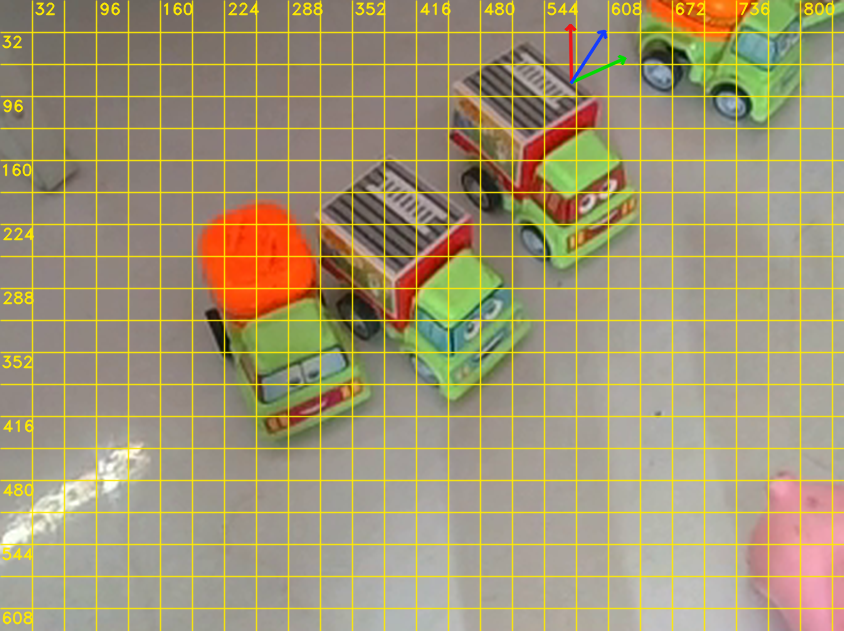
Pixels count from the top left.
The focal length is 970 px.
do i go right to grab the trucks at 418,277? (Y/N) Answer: Y.
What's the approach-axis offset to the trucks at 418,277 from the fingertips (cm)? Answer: 12.6 centimeters.
